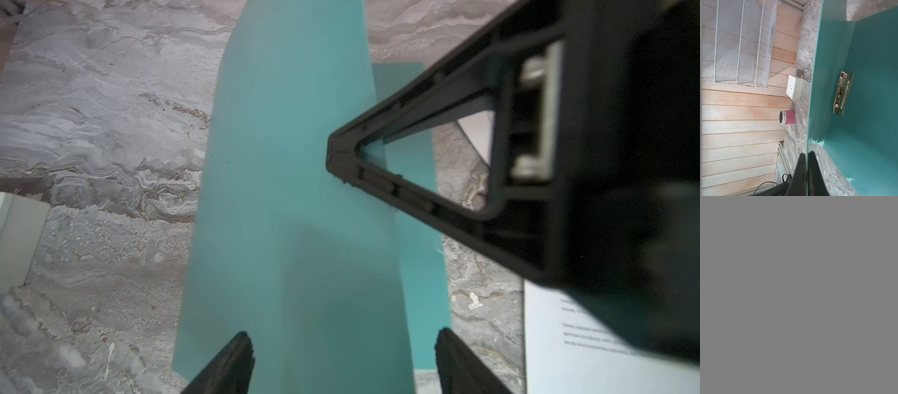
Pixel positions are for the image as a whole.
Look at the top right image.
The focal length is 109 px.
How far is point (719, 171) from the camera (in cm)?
58.7
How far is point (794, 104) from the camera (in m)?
0.526
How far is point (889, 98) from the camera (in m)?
0.169
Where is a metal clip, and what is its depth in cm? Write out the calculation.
Location: (843, 94)
Edges: (837, 113), (847, 73)
Apparent size = √((847 - 837)² + (113 - 73)²) = 41 px
True size ≈ 8.9 cm
Distance = focal length × true size / apparent size = 109 × 8.9 / 41 = 23.7 cm
